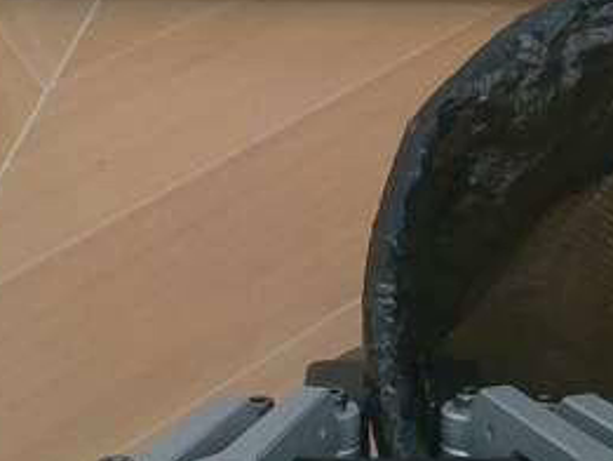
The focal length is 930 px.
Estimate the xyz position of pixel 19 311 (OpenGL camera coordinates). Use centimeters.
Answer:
(-16.6, -4.6, -54.9)

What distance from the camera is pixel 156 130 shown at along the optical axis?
631 millimetres

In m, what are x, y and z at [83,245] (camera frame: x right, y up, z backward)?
(-0.136, -0.008, -0.575)

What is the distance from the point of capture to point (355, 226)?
56.1cm

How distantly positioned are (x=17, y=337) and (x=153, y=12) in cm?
29.1

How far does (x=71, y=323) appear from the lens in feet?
1.771

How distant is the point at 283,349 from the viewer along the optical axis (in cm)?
51.3

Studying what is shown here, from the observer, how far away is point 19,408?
510mm

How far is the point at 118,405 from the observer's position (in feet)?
1.652

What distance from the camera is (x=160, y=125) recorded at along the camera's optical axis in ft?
2.074

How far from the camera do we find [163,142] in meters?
0.622

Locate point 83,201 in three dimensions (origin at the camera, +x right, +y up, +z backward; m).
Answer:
(-0.142, 0.020, -0.598)

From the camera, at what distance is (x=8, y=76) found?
2.239ft
